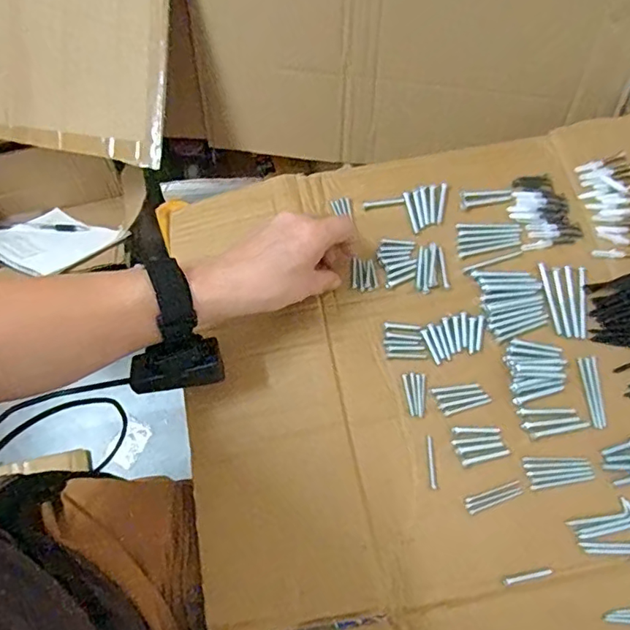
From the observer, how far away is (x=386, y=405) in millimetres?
442

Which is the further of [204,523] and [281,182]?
[281,182]

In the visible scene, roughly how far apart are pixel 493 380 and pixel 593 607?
18.0 centimetres

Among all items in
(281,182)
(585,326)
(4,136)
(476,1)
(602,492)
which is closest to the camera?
(602,492)

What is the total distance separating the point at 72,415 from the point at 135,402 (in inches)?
4.26

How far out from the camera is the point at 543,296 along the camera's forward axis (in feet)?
1.54

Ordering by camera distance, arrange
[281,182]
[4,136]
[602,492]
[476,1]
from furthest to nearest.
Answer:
[4,136] > [476,1] > [281,182] > [602,492]

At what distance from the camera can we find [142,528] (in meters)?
0.43

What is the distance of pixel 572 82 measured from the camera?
2.007 ft

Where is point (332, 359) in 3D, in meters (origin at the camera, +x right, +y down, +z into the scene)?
(0.015, 0.039, 0.456)

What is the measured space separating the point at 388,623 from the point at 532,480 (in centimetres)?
15.6

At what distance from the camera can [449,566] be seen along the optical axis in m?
0.40

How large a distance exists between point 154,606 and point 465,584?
0.791 ft

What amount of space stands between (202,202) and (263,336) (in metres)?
0.17

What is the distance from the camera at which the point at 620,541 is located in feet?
1.32

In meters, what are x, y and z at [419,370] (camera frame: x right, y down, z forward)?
(0.090, 0.048, 0.450)

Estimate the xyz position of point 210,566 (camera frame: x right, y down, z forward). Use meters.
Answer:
(-0.083, 0.201, 0.418)

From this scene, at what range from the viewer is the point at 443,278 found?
47.7cm

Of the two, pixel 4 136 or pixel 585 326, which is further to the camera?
pixel 4 136

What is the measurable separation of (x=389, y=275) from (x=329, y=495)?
7.88 inches

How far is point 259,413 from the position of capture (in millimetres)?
451

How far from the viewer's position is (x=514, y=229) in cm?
49.2
